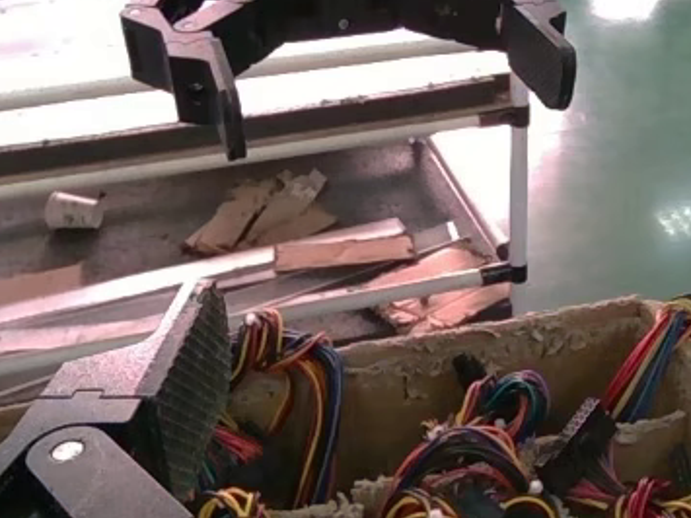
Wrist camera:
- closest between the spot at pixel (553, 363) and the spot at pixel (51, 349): The spot at pixel (553, 363)
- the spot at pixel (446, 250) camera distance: 5 ft
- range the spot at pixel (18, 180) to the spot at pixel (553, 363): 3 ft
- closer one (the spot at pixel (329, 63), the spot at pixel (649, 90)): The spot at pixel (329, 63)
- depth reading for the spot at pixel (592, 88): 11 ft
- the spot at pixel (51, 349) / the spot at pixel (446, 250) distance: 2 ft
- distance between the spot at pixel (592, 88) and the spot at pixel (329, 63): 8 ft
